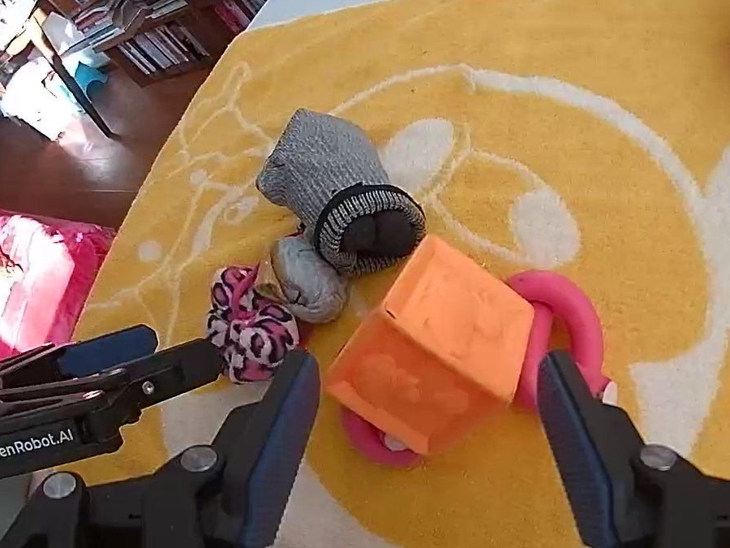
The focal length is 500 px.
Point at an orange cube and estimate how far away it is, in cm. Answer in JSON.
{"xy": [434, 358], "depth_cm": 15.7}
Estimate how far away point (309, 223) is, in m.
0.243
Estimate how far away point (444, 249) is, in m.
0.192
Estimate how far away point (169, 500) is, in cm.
6.5
